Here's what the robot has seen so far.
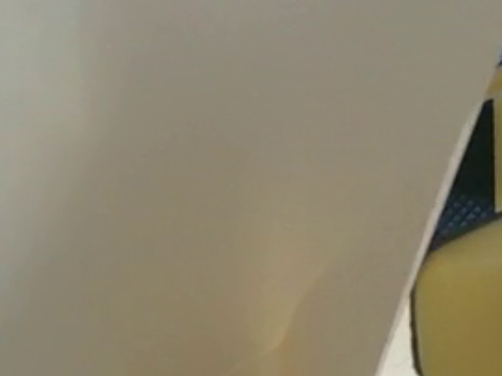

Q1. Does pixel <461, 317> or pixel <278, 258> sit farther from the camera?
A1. Pixel <278, 258>.

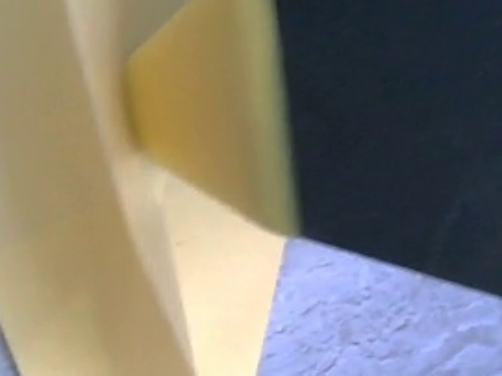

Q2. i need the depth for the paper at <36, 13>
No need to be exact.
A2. 14 centimetres.

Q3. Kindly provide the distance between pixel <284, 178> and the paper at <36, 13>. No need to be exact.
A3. 7 centimetres.

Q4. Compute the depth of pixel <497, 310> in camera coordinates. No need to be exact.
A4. 25 centimetres.

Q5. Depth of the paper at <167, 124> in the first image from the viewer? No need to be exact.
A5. 10 centimetres.

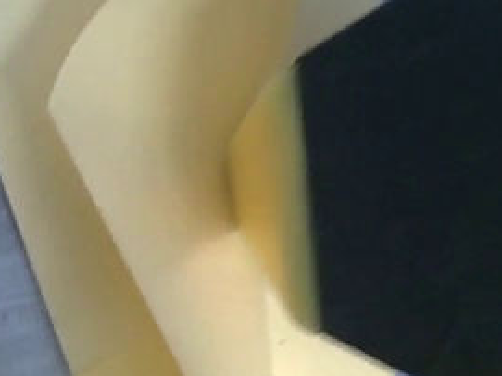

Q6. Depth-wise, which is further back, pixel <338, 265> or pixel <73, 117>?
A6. Pixel <73, 117>.

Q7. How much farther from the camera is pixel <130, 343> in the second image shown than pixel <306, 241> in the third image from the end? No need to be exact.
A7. 3 centimetres.

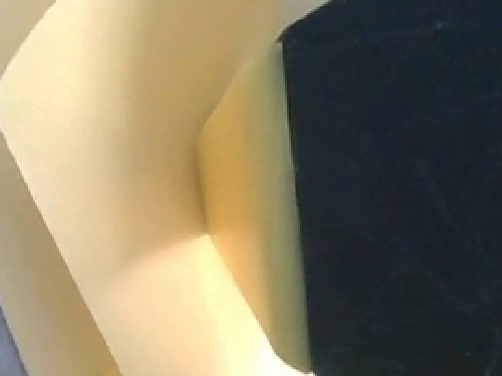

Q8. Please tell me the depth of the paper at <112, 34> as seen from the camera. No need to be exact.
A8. 11 centimetres.

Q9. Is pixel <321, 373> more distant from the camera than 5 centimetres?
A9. Yes.

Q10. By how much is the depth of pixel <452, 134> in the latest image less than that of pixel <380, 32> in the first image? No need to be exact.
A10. 6 centimetres.

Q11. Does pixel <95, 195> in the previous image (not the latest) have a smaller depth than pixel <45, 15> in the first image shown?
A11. No.

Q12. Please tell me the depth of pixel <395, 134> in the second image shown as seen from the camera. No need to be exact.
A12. 9 centimetres.

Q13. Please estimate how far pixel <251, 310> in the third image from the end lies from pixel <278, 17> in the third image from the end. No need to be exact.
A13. 9 centimetres.

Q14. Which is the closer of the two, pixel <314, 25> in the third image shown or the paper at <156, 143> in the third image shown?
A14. The paper at <156, 143> in the third image shown.

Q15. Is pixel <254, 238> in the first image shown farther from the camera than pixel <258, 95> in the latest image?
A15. Yes.

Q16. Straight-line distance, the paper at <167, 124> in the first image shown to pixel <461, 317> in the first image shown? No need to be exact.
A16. 5 centimetres.

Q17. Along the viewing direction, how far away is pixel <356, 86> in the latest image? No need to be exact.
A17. 7 centimetres.

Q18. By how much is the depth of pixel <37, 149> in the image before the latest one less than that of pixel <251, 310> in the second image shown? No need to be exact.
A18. 6 centimetres.

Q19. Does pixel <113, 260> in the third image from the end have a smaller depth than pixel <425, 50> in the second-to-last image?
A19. No.

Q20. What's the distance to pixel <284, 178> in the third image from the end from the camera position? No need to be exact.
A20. 9 centimetres.

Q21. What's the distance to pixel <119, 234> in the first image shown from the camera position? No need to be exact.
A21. 9 centimetres.

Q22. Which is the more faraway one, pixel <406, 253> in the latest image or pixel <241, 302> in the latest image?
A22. Pixel <241, 302> in the latest image.

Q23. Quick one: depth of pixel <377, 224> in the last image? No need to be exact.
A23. 7 centimetres.

